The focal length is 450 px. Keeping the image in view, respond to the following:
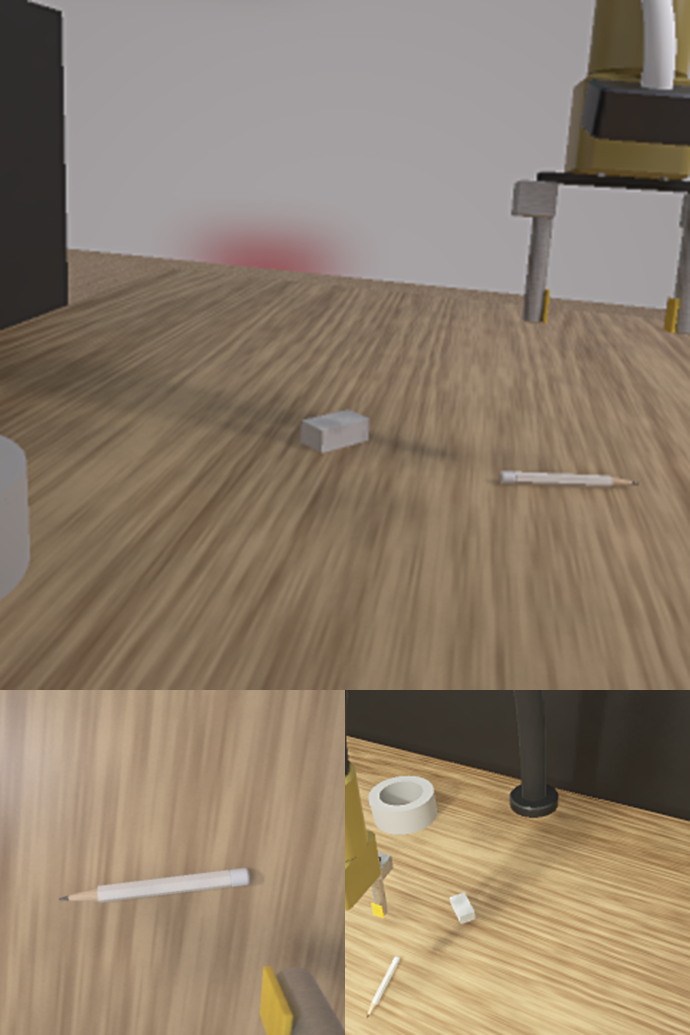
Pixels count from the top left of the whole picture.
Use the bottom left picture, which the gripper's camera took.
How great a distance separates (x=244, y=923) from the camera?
0.218 meters

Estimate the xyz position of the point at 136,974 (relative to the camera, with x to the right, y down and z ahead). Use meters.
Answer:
(-0.018, 0.055, 0.222)

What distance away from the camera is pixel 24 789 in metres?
0.203

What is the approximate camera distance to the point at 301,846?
0.210 m

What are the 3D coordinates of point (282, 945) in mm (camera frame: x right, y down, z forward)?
(53, 40, 220)

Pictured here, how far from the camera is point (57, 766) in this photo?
0.660 feet

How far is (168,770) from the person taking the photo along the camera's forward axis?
7.97 inches

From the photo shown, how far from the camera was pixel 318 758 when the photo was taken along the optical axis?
0.664ft

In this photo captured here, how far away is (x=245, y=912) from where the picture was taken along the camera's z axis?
21.7 centimetres

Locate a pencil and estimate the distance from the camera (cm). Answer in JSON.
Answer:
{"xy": [163, 887], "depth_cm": 20.6}

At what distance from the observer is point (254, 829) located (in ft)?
0.684
